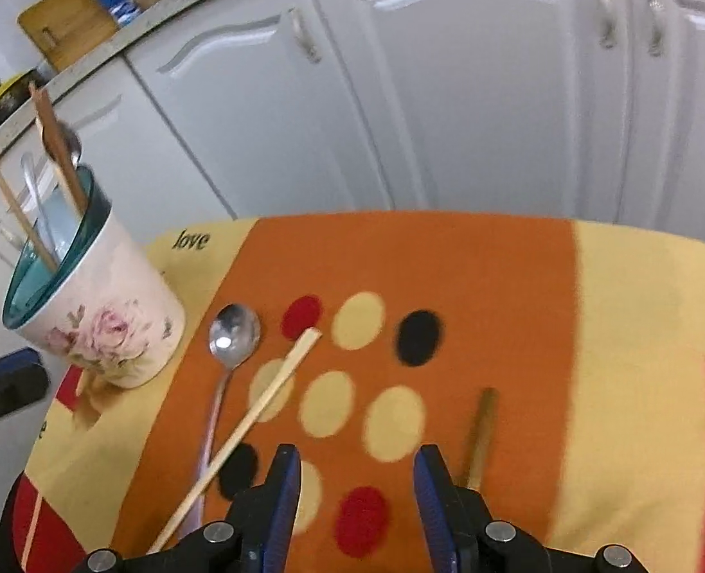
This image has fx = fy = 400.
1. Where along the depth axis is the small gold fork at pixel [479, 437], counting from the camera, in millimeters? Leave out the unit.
171
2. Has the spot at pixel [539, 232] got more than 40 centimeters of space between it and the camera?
no
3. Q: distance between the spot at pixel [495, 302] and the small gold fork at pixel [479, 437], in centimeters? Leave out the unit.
8.3
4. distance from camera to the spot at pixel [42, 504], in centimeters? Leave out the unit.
23.2
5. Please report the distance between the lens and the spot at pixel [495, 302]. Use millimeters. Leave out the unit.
220
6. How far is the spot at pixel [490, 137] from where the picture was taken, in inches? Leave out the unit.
23.8
